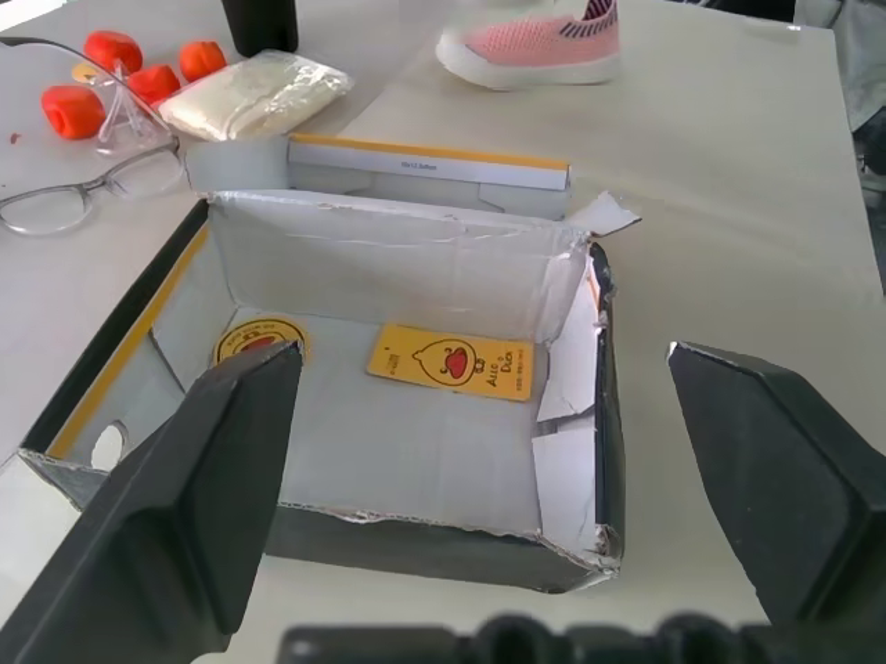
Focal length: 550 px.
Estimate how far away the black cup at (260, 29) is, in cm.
43.3
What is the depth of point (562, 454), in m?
0.201
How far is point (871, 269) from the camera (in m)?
0.324
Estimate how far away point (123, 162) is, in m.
0.339
